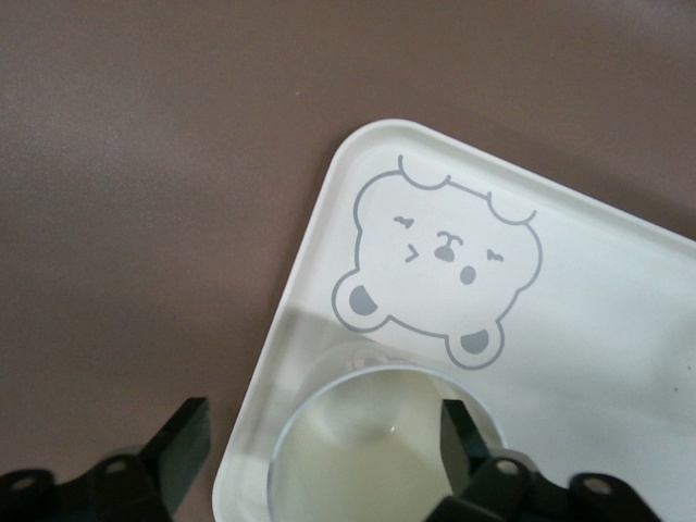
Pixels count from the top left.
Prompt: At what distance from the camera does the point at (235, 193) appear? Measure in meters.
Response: 0.203 m

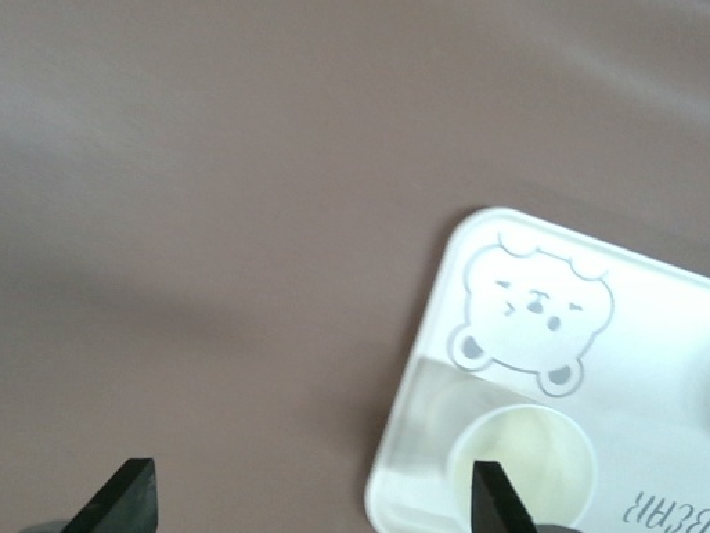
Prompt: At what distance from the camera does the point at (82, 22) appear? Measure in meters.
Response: 0.306 m

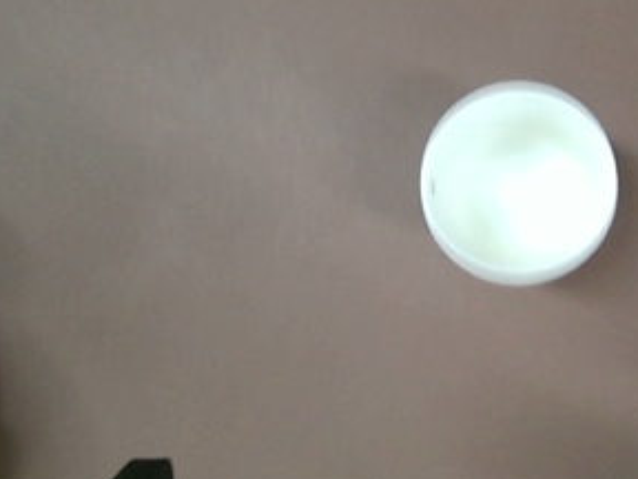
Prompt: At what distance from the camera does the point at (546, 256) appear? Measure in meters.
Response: 0.332 m

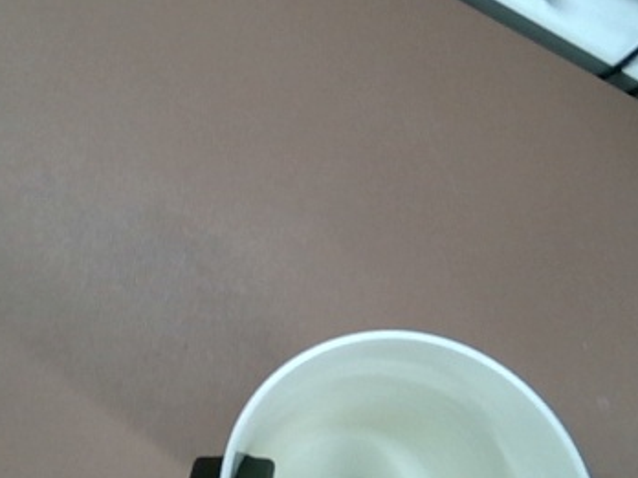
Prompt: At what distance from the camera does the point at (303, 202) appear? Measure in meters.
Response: 0.294 m

